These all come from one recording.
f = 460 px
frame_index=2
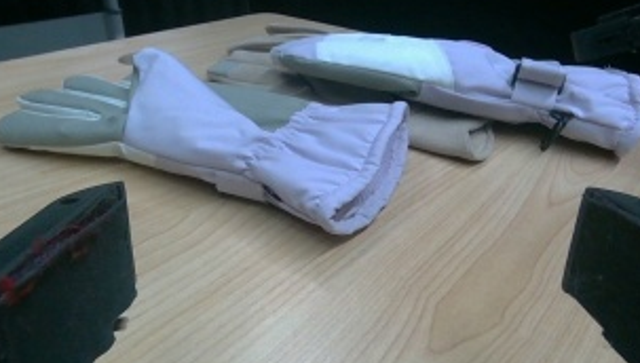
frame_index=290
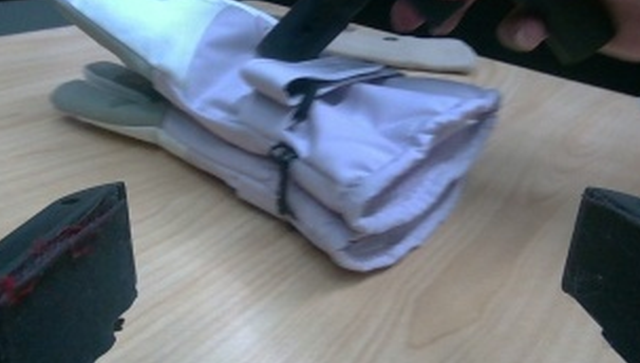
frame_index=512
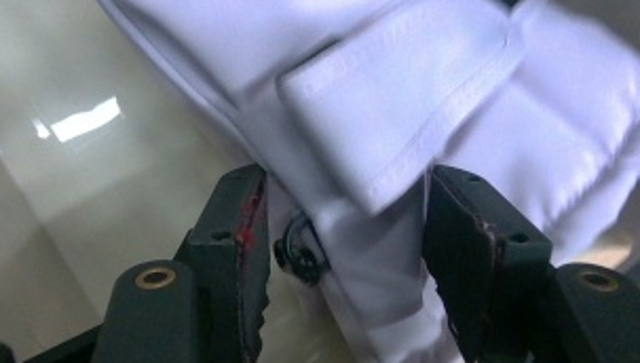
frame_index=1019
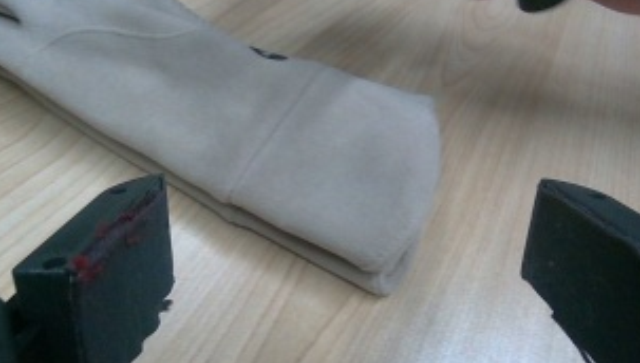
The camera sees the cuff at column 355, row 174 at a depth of 15.6 centimetres.
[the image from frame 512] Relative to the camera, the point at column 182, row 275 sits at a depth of 6.6 centimetres.
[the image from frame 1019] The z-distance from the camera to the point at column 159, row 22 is 17.8 centimetres.
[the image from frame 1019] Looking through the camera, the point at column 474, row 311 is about 15.2 centimetres away.
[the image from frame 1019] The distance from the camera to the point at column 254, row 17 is 25.9 centimetres.
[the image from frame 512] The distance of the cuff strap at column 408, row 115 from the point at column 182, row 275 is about 4.8 centimetres.
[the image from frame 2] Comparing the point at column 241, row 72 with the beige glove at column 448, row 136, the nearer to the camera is the beige glove at column 448, row 136.
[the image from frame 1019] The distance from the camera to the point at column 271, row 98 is 16.8 centimetres.
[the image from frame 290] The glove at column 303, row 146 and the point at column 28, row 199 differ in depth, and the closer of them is the glove at column 303, row 146.
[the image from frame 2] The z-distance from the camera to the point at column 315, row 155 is 22.2 centimetres.
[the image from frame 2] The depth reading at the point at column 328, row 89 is 33.8 centimetres.
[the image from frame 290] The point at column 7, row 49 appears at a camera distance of 39.9 centimetres.
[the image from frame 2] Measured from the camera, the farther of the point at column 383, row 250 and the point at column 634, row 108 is the point at column 634, row 108.
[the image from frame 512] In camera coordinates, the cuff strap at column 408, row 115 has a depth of 8.5 centimetres.
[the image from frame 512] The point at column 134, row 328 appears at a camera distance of 5.6 centimetres.
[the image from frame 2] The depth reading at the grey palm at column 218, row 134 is 23.6 centimetres.
